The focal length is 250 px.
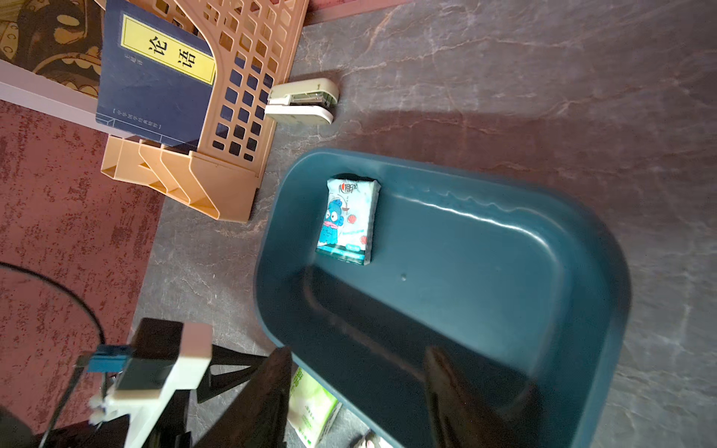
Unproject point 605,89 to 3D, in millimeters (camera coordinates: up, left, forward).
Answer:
(84, -176, 175)

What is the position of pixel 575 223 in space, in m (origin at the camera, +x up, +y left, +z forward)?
(-0.002, -0.114, 0.130)

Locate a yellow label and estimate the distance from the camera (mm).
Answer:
[169,50], 298 mm

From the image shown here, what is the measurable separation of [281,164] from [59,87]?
0.894 feet

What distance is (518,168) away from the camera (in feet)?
0.642

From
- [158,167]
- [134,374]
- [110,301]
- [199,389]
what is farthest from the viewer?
[110,301]

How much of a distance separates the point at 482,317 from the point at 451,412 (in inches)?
5.62

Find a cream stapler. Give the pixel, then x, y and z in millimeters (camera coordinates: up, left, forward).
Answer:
(303, 100), at (134, 61, 305)

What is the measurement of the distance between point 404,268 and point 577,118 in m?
0.166

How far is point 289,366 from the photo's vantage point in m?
0.094

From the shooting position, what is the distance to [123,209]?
1.700ft

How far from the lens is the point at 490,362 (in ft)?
0.609

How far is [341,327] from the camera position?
0.829ft

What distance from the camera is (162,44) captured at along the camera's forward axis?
29.3 cm

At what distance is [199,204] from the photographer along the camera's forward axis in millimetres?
366

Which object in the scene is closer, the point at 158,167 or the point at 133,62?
the point at 133,62

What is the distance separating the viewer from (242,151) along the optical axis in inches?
12.87

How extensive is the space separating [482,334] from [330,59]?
1.067 feet

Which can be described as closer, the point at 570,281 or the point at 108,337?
the point at 570,281
